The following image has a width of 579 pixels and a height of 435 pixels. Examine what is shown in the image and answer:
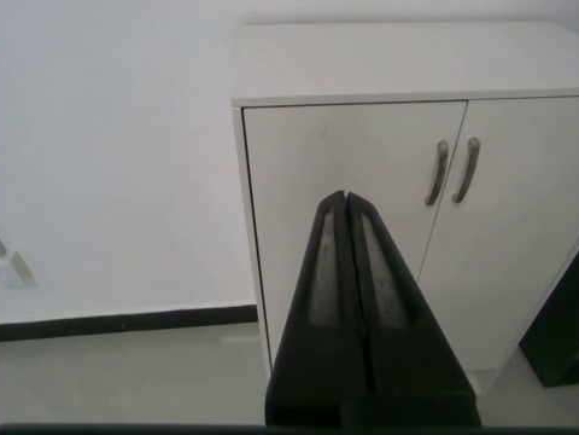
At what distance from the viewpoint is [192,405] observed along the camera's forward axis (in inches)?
39.60

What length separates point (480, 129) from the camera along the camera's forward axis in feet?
1.55

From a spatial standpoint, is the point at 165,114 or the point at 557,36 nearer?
the point at 557,36

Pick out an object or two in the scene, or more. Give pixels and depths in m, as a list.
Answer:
- handles [468,169]: 0.501 m
- white cabinet [339,133]: 0.455 m

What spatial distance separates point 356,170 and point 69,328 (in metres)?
1.00

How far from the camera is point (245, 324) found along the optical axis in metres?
1.16

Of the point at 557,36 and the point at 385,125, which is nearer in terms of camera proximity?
the point at 385,125

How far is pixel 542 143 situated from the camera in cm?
49.3

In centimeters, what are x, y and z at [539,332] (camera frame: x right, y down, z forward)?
(64.4, 29.7, 97.6)

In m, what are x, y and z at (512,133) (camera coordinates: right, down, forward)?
(0.278, -0.105, 0.480)

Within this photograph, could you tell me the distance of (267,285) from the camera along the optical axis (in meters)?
0.61

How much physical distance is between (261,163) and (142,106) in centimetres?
38.9

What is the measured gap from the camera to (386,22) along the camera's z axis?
663mm

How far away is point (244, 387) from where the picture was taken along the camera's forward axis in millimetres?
1032

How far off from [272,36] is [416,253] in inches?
15.60

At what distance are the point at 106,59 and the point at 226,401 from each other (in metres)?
0.81

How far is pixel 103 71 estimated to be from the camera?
0.70 meters

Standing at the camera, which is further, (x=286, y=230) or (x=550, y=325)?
(x=550, y=325)
